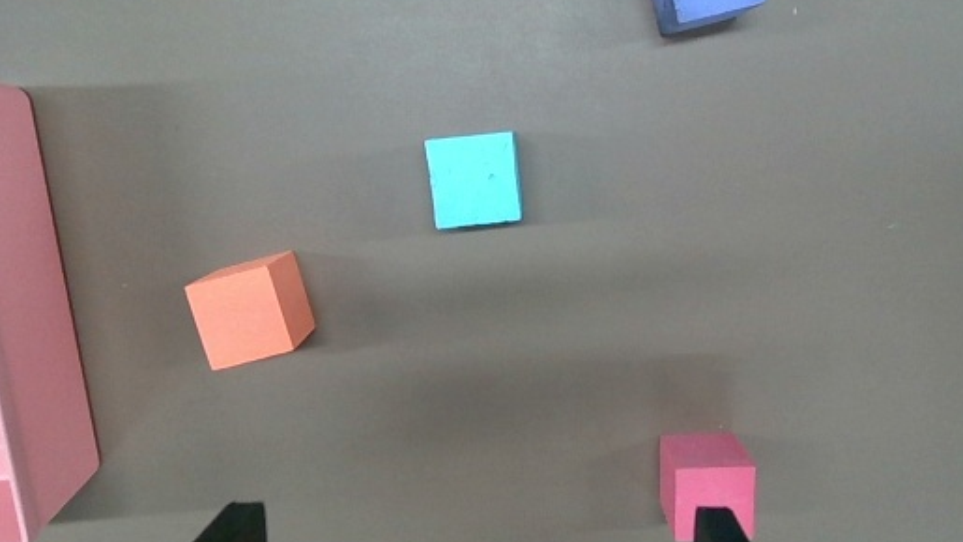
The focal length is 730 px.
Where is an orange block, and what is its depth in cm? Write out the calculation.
Pixel: (251, 307)
Edges: (198, 327), (305, 295)
Size in pixels = √((305 − 198)² + (327 − 295)²) = 112 px
True size ≈ 7.6 cm
Depth = focal length × true size ÷ size in pixels = 730 × 7.6 ÷ 112 = 49.5 cm
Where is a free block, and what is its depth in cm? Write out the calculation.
Pixel: (707, 470)
Edges: (661, 487), (754, 487)
Size in pixels = 754 − 661 = 93 px
True size ≈ 6.9 cm
Depth = focal length × true size ÷ size in pixels = 730 × 6.9 ÷ 93 = 54.2 cm
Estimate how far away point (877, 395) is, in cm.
57.8
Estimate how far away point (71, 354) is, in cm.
54.5
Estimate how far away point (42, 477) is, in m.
0.49
